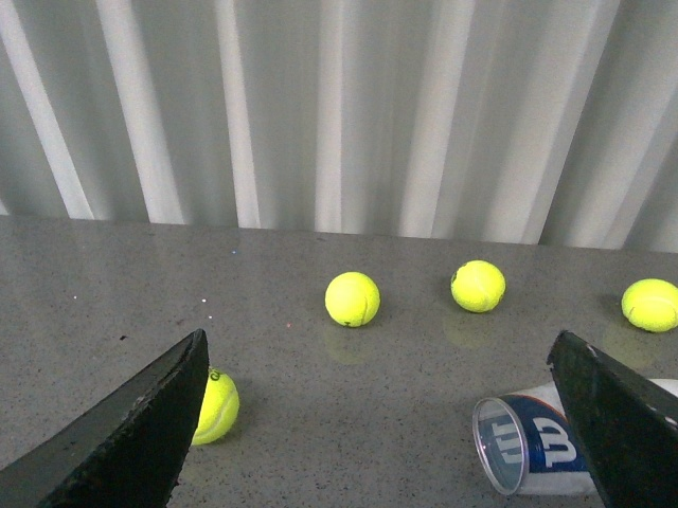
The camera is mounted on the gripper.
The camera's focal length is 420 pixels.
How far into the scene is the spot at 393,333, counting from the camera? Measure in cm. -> 52.9 cm
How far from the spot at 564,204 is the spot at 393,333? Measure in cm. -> 42.9 cm
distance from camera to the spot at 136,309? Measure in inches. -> 21.5 in
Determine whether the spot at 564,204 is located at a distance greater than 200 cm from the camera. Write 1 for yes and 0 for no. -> 0
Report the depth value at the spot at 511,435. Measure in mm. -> 327 mm
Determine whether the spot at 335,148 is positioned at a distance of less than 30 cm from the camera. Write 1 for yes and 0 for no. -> 0
